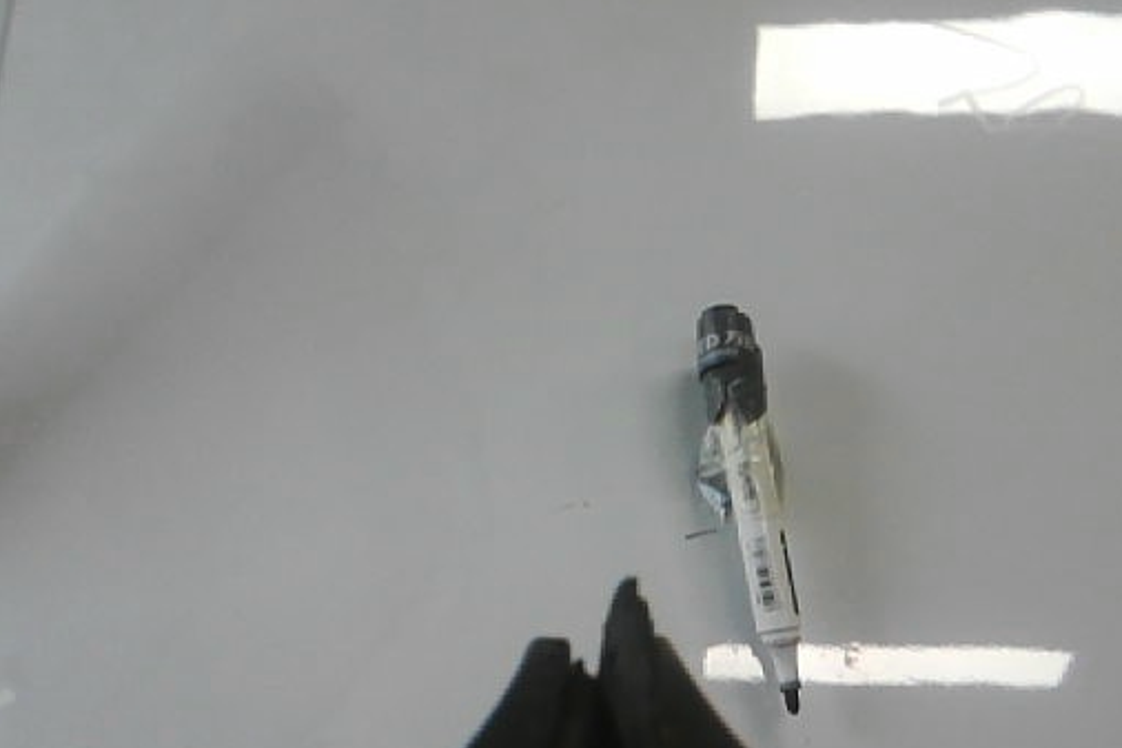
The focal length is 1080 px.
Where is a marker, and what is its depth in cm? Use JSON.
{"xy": [755, 504], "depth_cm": 36.0}
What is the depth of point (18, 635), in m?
0.377
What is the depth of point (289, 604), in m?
0.378
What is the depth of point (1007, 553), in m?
0.378
